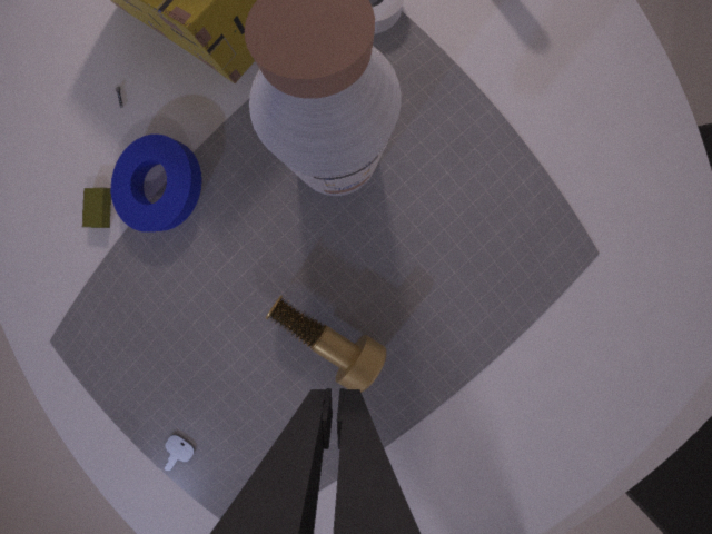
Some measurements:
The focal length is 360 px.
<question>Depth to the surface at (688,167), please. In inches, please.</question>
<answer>9.6 inches.</answer>
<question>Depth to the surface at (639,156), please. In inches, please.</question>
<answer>9.6 inches.</answer>
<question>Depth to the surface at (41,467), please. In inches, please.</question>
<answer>50.1 inches.</answer>
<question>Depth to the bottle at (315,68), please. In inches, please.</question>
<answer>2.7 inches.</answer>
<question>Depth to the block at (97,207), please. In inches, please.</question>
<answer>9.0 inches.</answer>
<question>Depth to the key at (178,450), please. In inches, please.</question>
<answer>10.3 inches.</answer>
